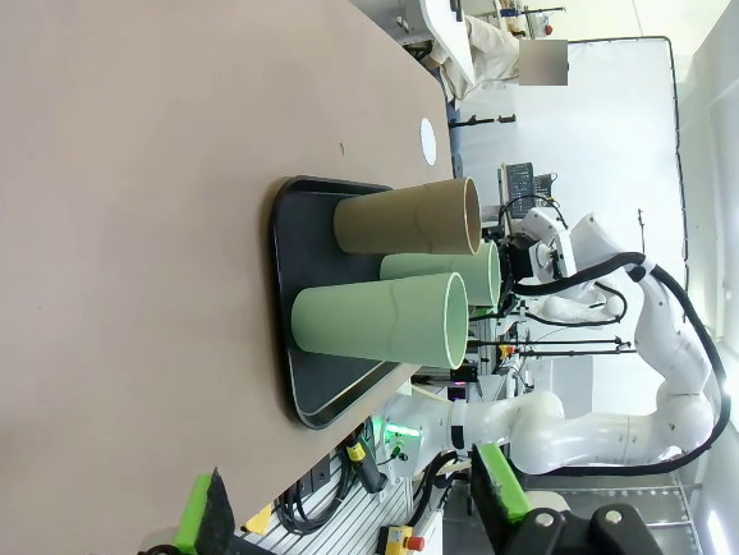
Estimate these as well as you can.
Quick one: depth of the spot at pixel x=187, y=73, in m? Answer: 0.32 m.
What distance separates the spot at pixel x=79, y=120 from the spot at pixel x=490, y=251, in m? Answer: 0.49 m.
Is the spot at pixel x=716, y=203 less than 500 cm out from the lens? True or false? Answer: True.
